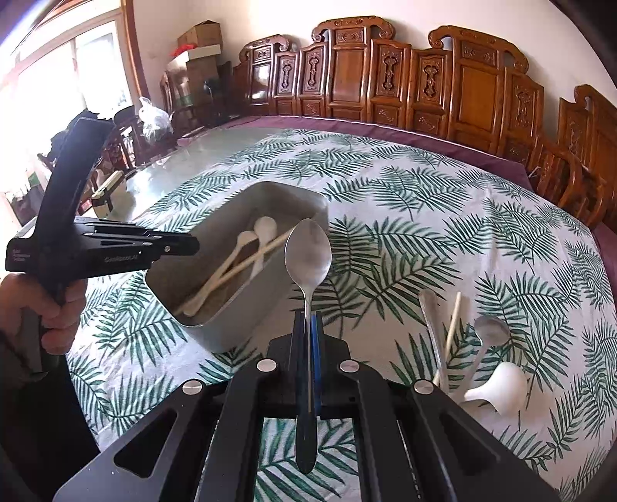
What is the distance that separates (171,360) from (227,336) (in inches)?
3.11

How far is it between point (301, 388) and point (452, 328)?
0.600ft

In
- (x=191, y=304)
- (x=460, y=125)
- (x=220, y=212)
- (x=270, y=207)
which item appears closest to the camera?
(x=191, y=304)

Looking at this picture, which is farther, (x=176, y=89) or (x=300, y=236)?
(x=176, y=89)

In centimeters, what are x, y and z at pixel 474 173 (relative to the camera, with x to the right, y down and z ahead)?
(37.2, -19.4, 40.7)

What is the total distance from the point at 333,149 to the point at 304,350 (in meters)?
0.524

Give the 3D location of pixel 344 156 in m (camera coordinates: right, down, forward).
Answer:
(0.081, -0.226, 0.481)

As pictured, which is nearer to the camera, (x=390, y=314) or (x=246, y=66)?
(x=390, y=314)

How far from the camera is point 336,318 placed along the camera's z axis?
0.723ft

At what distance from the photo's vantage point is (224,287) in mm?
258

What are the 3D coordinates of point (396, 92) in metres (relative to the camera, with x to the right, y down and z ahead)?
(0.453, -0.854, 0.920)

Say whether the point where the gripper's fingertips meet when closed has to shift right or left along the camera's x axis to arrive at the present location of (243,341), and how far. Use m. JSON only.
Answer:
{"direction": "left", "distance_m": 0.061}

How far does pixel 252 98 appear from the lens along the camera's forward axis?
1478mm

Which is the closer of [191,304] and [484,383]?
[484,383]

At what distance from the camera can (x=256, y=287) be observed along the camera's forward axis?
0.659 ft

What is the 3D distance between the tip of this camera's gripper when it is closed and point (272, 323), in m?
0.104

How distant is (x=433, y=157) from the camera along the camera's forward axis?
0.461 m

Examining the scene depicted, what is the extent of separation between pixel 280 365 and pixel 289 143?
0.609 meters

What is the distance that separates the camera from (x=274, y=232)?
0.958ft

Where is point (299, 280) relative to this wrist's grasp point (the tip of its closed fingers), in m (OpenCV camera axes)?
(-0.006, -0.025, 0.013)

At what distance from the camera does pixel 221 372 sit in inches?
7.49

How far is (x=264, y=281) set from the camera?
8.18 inches

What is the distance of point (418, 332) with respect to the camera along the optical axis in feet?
0.651

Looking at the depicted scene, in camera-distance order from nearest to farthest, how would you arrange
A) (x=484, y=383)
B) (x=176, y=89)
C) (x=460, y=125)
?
(x=484, y=383) < (x=460, y=125) < (x=176, y=89)

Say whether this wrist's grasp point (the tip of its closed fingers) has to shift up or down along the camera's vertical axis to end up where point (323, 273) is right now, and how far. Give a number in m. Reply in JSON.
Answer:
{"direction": "up", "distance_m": 0.029}

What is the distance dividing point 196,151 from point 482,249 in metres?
0.812

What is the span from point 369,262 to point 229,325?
0.165 m
